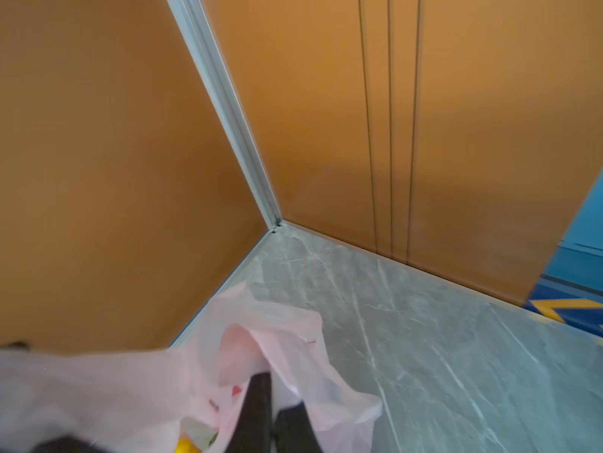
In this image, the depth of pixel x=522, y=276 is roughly 48.1 centimetres.
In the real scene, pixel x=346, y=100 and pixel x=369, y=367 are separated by 45.1 centimetres, point to point.
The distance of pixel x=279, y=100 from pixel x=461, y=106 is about 32.7 centimetres.
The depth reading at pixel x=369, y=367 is 49.0 centimetres.
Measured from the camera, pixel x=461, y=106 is 36.0 centimetres away.
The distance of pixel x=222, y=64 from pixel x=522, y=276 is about 69.9 centimetres.
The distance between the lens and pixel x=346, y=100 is 44.6 centimetres.
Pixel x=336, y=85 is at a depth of 44.0 centimetres.
